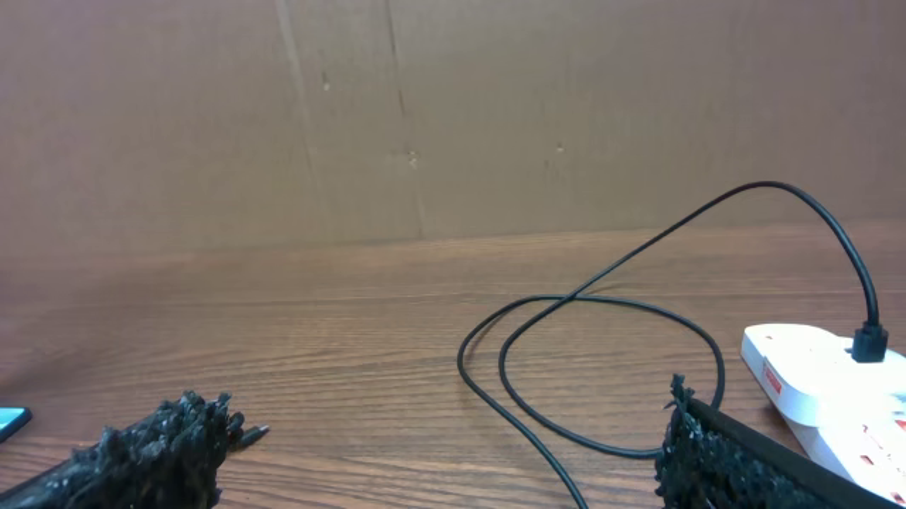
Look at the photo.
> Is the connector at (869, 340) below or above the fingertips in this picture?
Above.
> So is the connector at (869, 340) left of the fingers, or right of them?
Right.
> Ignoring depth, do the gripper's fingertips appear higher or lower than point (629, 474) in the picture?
Higher.
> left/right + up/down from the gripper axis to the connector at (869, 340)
Right 24 cm and down 8 cm.
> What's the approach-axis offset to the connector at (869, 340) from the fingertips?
Approximately 14 cm.
